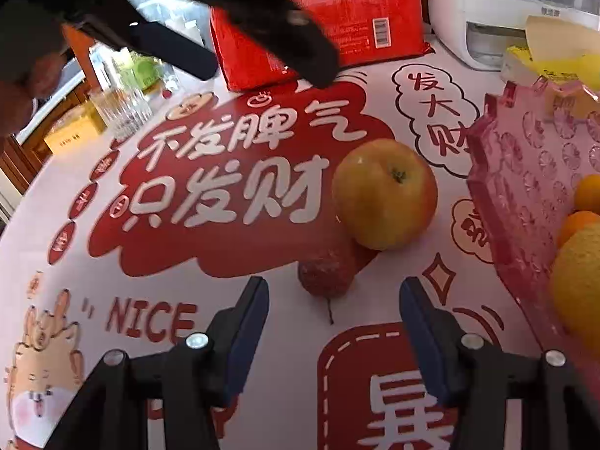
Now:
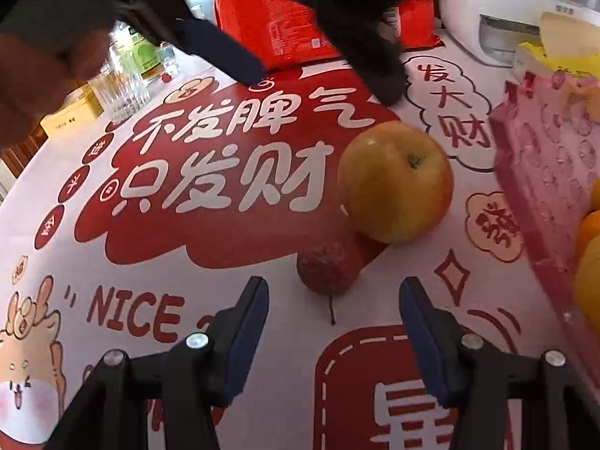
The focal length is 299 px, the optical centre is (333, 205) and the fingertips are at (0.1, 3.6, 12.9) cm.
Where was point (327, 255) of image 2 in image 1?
[325, 263]
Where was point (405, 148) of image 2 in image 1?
[391, 164]
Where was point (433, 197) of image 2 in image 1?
[418, 207]
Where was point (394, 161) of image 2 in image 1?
[380, 177]
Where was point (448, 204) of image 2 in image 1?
[433, 212]
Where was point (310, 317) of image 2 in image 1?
[311, 318]
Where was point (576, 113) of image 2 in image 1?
[560, 118]
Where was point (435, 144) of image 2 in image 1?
[419, 158]
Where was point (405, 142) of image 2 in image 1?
[391, 158]
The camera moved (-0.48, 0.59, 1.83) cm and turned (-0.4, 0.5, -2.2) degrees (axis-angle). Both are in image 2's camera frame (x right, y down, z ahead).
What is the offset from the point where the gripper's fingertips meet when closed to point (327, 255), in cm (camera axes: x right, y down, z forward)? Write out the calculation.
Same point in image 1: (325, 263)
Lens distortion: small
With the camera's turn undone = (325, 263) rotated by (0.4, -0.5, 2.2) degrees = (320, 260)
Parallax in x = 320 − 327 = -7 px, too small to triangulate
Depth ≈ 14.1 cm
Right of the camera = (x − centre x) × depth ÷ focal length = (327 − 333) × 14.1 ÷ 299 = -0.3 cm
Down from the camera = (y − centre y) × depth ÷ focal length = (255 − 205) × 14.1 ÷ 299 = 2.4 cm
From the fingertips = (right, down, depth) − fingertips = (-0.3, 2.4, 14.1) − (0.1, 3.6, 12.9) = (-0.4, -1.2, 1.2) cm
Would closing now pinch that exact spot? maybe
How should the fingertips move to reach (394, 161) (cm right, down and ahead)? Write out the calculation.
Same point in image 1: (380, 177)
Lens distortion: small
With the camera's turn undone = (380, 177) rotated by (0.4, -0.5, 2.2) degrees = (378, 177)
Parallax in x = 378 − 394 = -16 px
Pixels from centre = 378 − 333 = 45 px
Depth = (focal length × move right − pixels from centre × move ahead) ÷ parallax = (299 × (-0.48) − 45 × 1.83) ÷ (-16) = (-143.52 − 82.35) ÷ (-16) = -225.87 ÷ (-16) = 14.1 cm
Right of the camera = (x − centre x) × depth ÷ focal length = (394 − 333) × 14.1 ÷ 299 = 2.9 cm
Down from the camera = (y − centre y) × depth ÷ focal length = (161 − 205) × 14.1 ÷ 299 = -2.1 cm
From the fingertips = (right, down, depth) − fingertips = (2.9, -2.1, 14.1) − (0.1, 3.6, 12.9) = (2.8, -5.7, 1.2) cm
Would closing now pinch that exact spot? no
